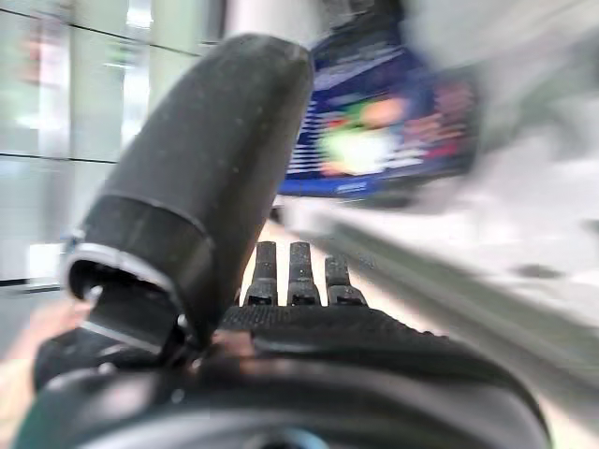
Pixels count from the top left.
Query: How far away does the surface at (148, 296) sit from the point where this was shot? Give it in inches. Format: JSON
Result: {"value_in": 2}
